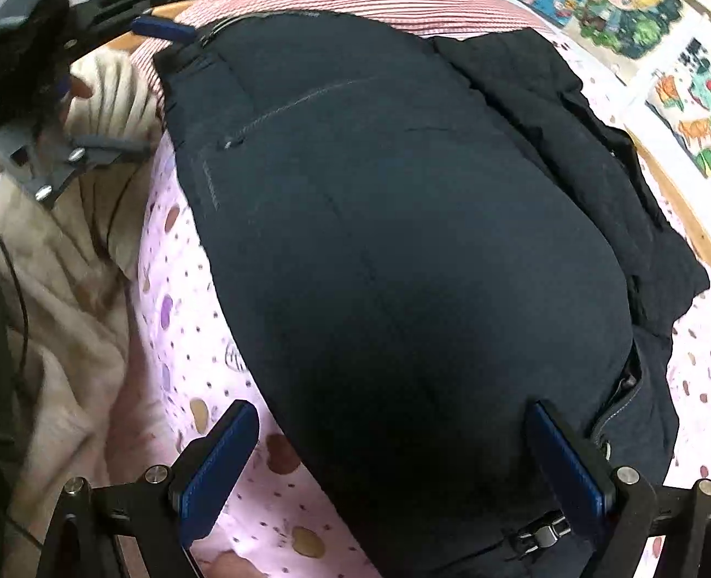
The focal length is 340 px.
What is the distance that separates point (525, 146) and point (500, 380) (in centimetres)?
30.0

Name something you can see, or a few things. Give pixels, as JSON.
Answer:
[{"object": "beige blanket", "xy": [59, 323]}, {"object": "bed", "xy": [256, 514]}]

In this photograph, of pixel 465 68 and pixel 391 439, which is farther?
pixel 465 68

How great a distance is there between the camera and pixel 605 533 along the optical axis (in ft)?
0.140

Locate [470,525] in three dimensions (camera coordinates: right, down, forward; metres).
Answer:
(0.040, 0.085, 0.095)

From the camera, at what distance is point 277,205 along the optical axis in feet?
0.444

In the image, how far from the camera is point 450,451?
0.103 meters

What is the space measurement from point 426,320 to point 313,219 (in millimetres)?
59

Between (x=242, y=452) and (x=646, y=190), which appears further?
(x=646, y=190)

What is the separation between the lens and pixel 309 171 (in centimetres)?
14.0

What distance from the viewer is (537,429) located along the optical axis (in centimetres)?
9.2

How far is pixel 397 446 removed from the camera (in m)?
0.107

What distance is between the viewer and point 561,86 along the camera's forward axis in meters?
0.391

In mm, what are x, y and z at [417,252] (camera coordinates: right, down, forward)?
(23, -13, 122)

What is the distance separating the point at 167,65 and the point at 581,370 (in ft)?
1.019

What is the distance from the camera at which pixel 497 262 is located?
119mm

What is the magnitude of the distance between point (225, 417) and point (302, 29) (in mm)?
257

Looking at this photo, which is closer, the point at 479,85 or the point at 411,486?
the point at 411,486
